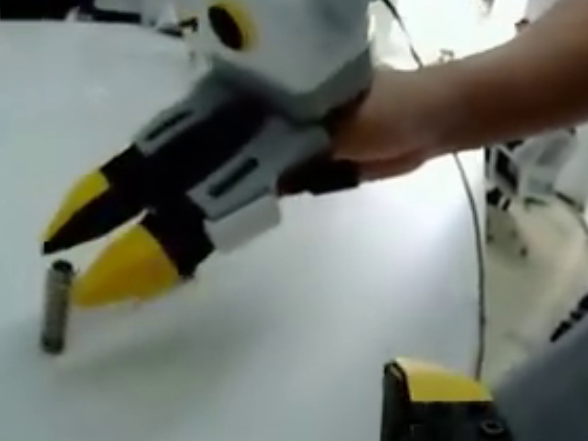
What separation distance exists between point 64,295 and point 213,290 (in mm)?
126

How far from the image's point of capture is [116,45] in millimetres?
957

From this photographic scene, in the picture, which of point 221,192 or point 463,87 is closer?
point 221,192

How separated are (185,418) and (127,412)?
30 mm

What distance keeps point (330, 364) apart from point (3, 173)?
1.029 ft

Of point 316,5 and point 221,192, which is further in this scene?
point 221,192

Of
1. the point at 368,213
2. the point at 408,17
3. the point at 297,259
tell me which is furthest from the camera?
the point at 408,17

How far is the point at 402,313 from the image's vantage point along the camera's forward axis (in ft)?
1.205

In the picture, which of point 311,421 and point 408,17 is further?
point 408,17

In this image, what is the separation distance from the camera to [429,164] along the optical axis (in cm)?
83.5

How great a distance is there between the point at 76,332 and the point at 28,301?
0.123 feet

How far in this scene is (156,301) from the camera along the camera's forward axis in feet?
0.911

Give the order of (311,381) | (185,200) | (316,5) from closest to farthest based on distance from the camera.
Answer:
(316,5) → (185,200) → (311,381)

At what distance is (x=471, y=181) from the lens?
0.834 meters

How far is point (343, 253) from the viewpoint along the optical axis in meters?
0.423

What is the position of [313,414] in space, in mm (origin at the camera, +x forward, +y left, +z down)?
(245, -19, 112)

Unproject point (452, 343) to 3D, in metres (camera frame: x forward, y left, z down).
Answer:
(0.355, -0.141, 0.104)

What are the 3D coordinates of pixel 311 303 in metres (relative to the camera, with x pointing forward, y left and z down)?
(0.339, -0.016, 0.063)

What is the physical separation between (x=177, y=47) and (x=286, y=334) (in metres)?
1.060

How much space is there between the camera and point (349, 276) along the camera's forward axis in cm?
39.2

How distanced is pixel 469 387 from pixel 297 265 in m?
0.276

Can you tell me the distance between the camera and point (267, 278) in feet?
1.135

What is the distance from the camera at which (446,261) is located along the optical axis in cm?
48.6
